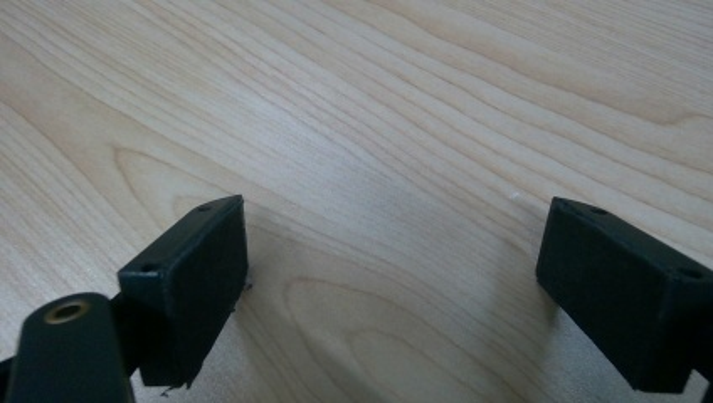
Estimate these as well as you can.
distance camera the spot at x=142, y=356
6.2 centimeters
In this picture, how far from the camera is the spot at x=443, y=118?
12.6 centimeters
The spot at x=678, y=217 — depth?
10.9 centimeters
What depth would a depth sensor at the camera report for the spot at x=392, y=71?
13.7 centimeters
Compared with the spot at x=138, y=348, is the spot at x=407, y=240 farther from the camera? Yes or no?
yes
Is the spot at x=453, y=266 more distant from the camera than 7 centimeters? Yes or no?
yes
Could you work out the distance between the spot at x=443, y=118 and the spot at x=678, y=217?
7.7 centimeters
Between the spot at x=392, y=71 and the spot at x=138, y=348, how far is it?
11.7 centimeters
